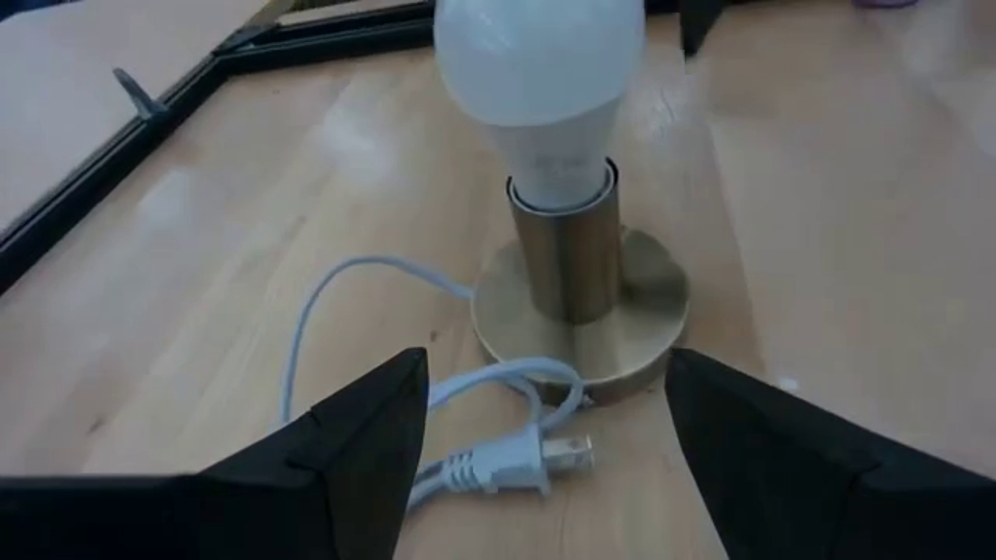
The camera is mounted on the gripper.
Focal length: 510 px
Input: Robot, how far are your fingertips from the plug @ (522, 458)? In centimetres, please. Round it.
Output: 8 cm
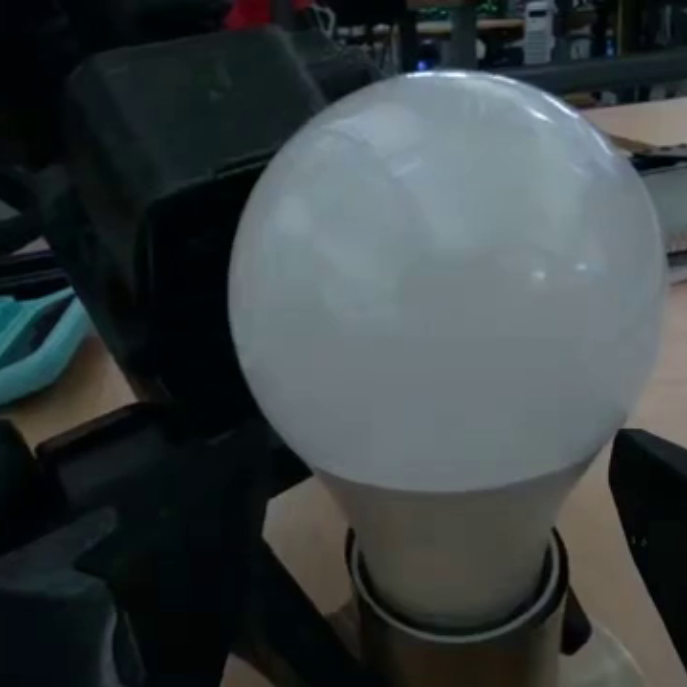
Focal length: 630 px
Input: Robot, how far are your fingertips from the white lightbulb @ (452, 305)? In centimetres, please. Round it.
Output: 5 cm
